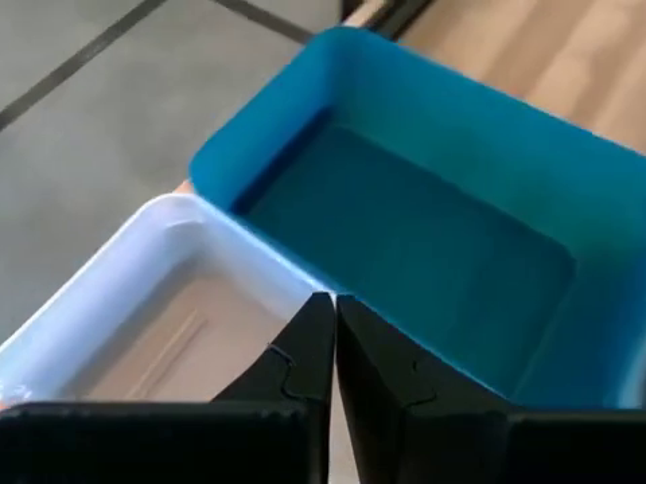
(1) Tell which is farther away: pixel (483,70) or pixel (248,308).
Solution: pixel (483,70)
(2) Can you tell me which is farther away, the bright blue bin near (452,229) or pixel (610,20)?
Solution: pixel (610,20)
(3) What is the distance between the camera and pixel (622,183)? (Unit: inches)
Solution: about 8.3 inches
